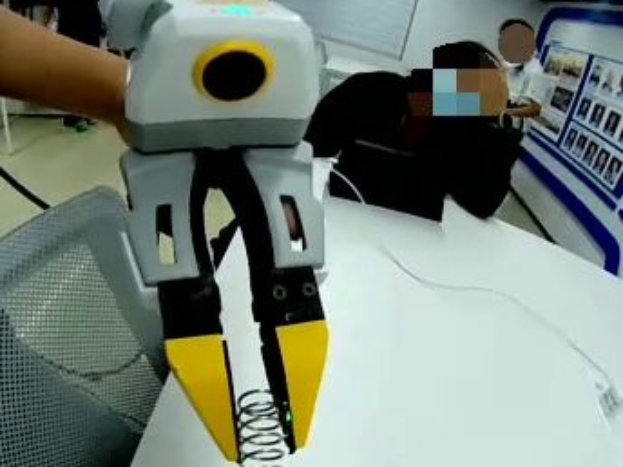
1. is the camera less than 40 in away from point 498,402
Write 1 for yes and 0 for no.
1
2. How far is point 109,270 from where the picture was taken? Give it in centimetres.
28.0 cm
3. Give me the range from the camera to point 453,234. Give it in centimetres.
69.4 cm
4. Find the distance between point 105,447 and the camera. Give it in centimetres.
26.0 cm
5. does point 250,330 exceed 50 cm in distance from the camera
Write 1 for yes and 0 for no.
0
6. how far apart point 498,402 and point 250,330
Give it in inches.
11.5 in
